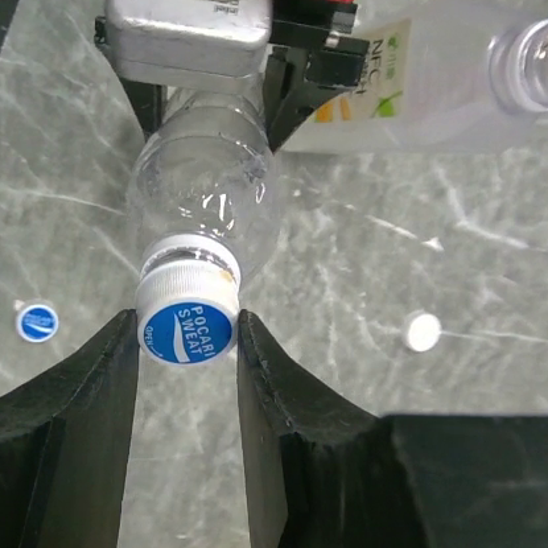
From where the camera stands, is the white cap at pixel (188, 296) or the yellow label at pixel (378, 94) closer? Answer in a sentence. Looking at the white cap at pixel (188, 296) and the yellow label at pixel (378, 94), the camera sits closer to the white cap.
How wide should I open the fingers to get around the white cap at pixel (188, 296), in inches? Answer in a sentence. The physical width of the white cap at pixel (188, 296) comes out to 1.1 inches.
